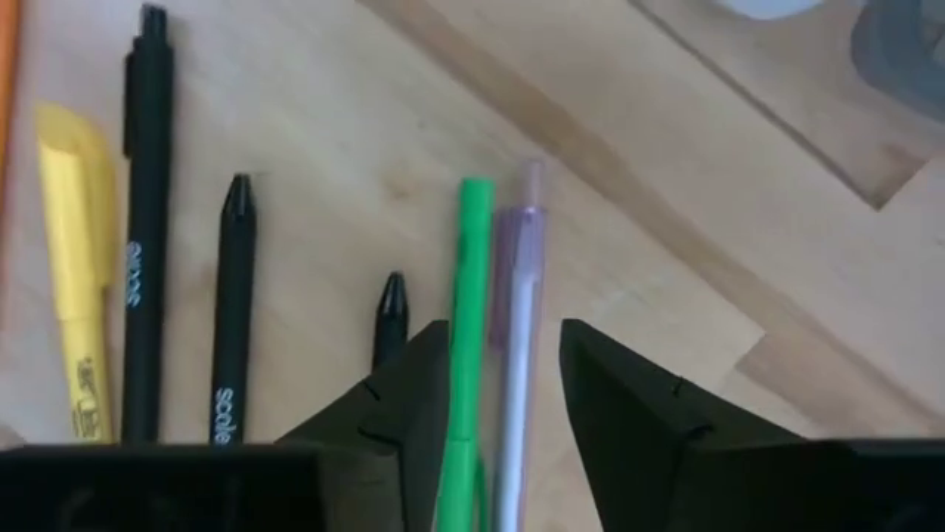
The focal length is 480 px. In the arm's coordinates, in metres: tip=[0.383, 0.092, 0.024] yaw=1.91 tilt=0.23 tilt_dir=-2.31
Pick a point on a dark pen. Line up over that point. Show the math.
Dark pen: at (392, 322)
Spot straight below the gripper: (516, 313)
Error right in the picture ≈ -0.036 m
Error up in the picture ≈ -0.002 m
Picture right, in the arm's axes = (cos(yaw), sin(yaw)) = (cos(1.91), sin(1.91)) = (-0.333, 0.943)
Picture up, in the arm's axes = (-sin(yaw), cos(yaw)) = (-0.943, -0.333)
Move = error right × picture right + error up × picture up = -0.036 × (-0.333, 0.943) + (-0.002) × (-0.943, -0.333) = (0.014, -0.033) m
Goal = tip + move = (0.383, 0.092) + (0.014, -0.033) = (0.397, 0.059) m
Length of the move = √(0.014² + (-0.033)²) = 0.036 m
Lined up before moving (within 0.02 m)? 0.036 ≥ 0.02, so no
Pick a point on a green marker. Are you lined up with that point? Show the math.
Green marker: at (477, 189)
Spot straight below the gripper: (516, 313)
Error right in the picture ≈ -0.011 m
Error up in the picture ≈ 0.036 m
Picture right, in the arm's axes = (cos(yaw), sin(yaw)) = (cos(1.91), sin(1.91)) = (-0.333, 0.943)
Picture up, in the arm's axes = (-sin(yaw), cos(yaw)) = (-0.943, -0.333)
Move = error right × picture right + error up × picture up = -0.011 × (-0.333, 0.943) + 0.036 × (-0.943, -0.333) = (-0.030, -0.022) m
Goal = tip + move = (0.383, 0.092) + (-0.030, -0.022) = (0.353, 0.070) m
Length of the move = √((-0.030)² + (-0.022)²) = 0.037 m
Lined up (within 0.02 m)? 0.037 ≥ 0.02, so no
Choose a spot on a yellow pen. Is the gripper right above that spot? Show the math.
Yellow pen: at (77, 172)
Spot straight below the gripper: (516, 313)
Error right in the picture ≈ -0.125 m
Error up in the picture ≈ 0.041 m
Picture right, in the arm's axes = (cos(yaw), sin(yaw)) = (cos(1.91), sin(1.91)) = (-0.333, 0.943)
Picture up, in the arm's axes = (-sin(yaw), cos(yaw)) = (-0.943, -0.333)
Move = error right × picture right + error up × picture up = -0.125 × (-0.333, 0.943) + 0.041 × (-0.943, -0.333) = (0.003, -0.132) m
Goal = tip + move = (0.383, 0.092) + (0.003, -0.132) = (0.386, -0.040) m
Length of the move = √(0.003² + (-0.132)²) = 0.132 m
Lined up (within 0.02 m)? 0.132 ≥ 0.02, so no
